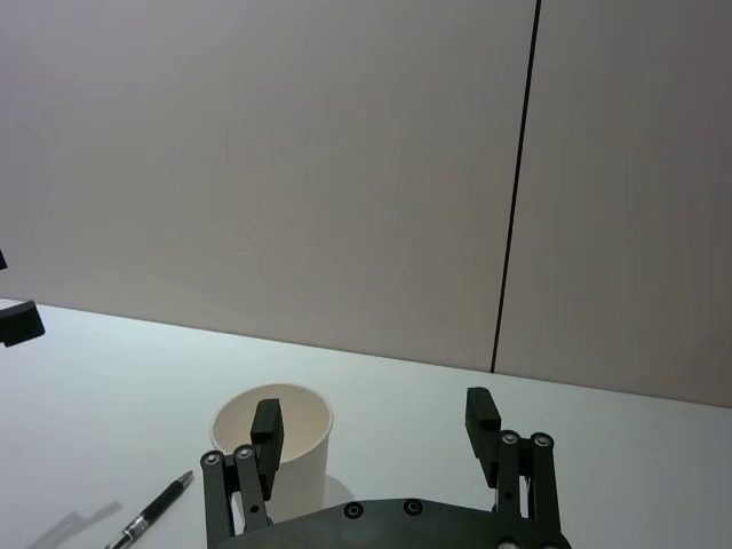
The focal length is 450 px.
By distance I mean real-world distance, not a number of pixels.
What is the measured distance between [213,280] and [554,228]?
443 mm

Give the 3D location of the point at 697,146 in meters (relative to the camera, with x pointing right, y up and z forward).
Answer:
(0.304, 0.117, 0.407)

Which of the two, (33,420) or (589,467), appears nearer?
(589,467)

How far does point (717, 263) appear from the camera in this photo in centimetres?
44.2

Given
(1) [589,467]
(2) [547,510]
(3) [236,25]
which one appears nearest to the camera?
(2) [547,510]

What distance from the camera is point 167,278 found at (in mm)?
649

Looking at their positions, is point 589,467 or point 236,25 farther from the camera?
point 236,25

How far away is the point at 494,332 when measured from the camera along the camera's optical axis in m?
0.546

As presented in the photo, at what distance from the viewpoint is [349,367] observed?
1.886 ft

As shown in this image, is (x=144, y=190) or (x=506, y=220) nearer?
(x=506, y=220)

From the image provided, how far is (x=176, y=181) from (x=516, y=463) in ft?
1.831

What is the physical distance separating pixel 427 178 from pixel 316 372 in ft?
0.890

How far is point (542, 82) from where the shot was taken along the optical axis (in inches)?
16.71

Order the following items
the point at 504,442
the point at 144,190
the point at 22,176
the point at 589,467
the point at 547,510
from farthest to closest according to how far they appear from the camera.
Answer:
the point at 22,176 > the point at 144,190 > the point at 589,467 > the point at 504,442 > the point at 547,510

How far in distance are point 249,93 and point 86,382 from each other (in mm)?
405

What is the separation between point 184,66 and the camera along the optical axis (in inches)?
20.15

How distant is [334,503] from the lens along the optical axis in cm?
40.1

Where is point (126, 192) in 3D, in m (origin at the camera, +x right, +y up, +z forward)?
(-0.321, 0.111, 0.605)

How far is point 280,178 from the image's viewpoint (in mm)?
540

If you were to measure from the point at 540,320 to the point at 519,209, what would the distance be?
137 mm

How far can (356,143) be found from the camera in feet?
1.633

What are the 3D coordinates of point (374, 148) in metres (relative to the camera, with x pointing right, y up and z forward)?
(0.012, 0.139, 0.495)

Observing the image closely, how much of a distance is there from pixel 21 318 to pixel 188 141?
0.303 m
